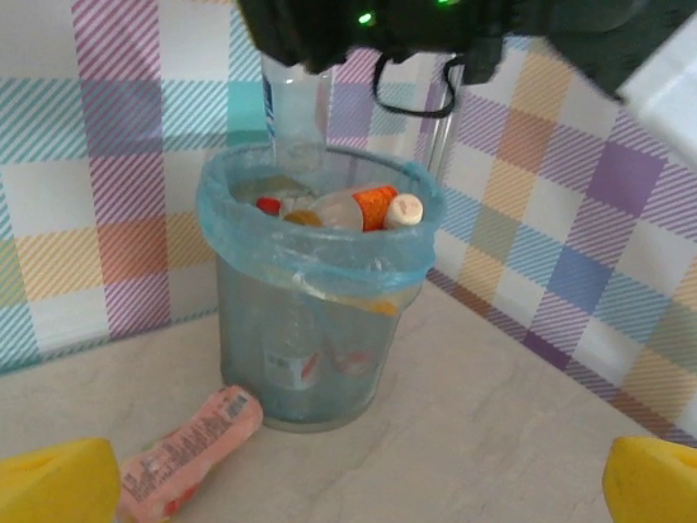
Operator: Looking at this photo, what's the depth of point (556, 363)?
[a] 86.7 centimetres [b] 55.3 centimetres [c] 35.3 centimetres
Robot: a
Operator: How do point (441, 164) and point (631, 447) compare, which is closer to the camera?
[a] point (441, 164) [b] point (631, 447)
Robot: b
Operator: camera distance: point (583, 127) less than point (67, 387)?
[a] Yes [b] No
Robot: b
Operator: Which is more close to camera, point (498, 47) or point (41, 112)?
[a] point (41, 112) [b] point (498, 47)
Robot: b
